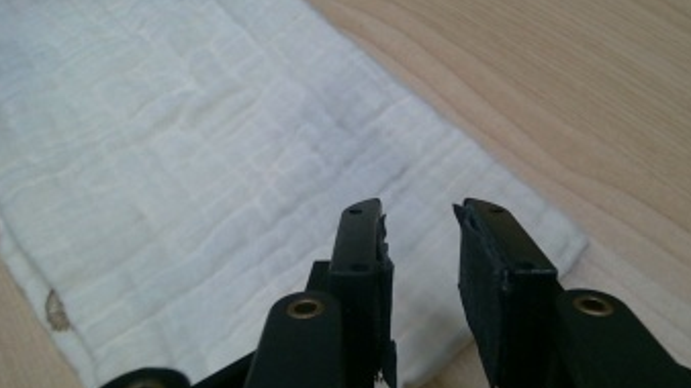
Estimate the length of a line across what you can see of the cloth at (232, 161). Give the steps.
Actual size: about 15.8 cm
Edges: (68, 358), (339, 33)
Size in pixels = sqrt((339 - 68)^2 + (358 - 33)^2) = 423 px
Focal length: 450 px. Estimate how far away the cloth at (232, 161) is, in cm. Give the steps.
Distance = focal length * actual size / size in pixels = 450 * 15.8 / 423 = 16.8 cm
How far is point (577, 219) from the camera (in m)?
0.15
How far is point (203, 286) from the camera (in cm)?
14.4
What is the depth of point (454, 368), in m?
0.13
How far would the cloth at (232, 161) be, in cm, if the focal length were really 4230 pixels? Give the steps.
Distance = focal length * actual size / size in pixels = 4230 * 15.8 / 423 = 158.0 cm
